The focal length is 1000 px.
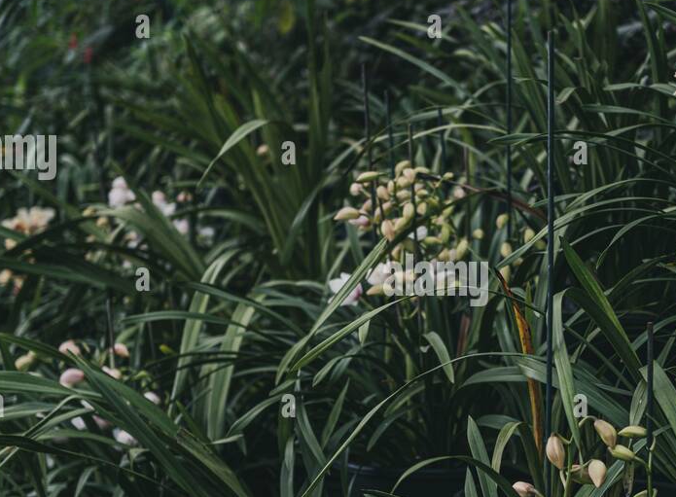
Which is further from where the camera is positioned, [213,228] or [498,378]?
[213,228]

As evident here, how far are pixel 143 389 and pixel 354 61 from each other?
1.83 meters

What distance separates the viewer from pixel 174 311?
1.80m

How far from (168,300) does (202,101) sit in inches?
20.7

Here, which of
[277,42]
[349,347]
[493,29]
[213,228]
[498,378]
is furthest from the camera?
[277,42]

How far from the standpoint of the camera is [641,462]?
1082 millimetres

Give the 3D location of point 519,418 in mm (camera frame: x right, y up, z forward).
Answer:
(277, -259, 1493)

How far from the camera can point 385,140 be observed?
238 cm

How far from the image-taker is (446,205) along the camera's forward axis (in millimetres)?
1621

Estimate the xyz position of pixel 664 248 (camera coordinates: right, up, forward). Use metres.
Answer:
(0.54, 0.00, 1.61)

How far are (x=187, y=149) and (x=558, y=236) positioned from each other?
1.34 meters

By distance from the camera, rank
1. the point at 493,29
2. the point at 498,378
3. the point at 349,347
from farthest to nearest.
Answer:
the point at 493,29
the point at 349,347
the point at 498,378

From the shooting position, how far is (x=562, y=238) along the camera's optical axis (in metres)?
1.24

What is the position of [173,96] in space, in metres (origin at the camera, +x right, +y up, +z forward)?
(-0.46, 0.42, 2.91)

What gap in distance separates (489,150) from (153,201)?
86cm

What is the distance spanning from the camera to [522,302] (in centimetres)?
138

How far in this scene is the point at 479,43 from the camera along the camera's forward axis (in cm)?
215

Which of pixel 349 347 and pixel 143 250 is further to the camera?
pixel 143 250

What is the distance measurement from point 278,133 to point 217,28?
4.83 feet

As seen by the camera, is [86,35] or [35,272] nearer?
[35,272]

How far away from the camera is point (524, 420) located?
1.45 meters

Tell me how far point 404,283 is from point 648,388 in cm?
54

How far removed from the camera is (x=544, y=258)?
159 cm
